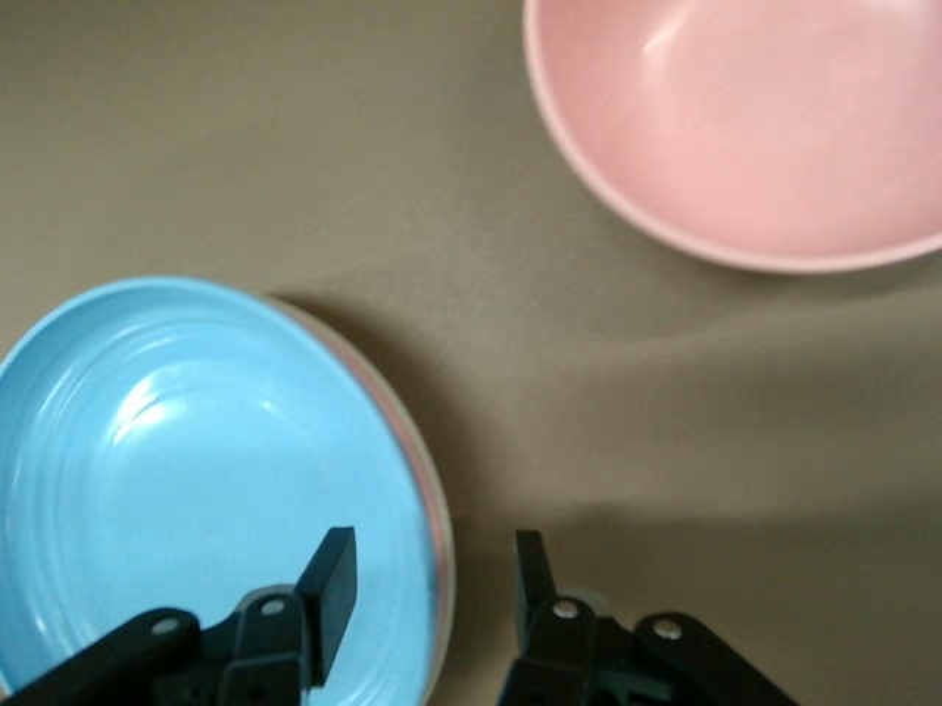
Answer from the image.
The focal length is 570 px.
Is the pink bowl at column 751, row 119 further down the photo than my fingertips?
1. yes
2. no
2
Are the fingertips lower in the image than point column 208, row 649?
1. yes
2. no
2
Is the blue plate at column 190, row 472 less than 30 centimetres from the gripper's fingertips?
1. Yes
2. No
1
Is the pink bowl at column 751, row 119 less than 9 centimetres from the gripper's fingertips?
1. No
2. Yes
1
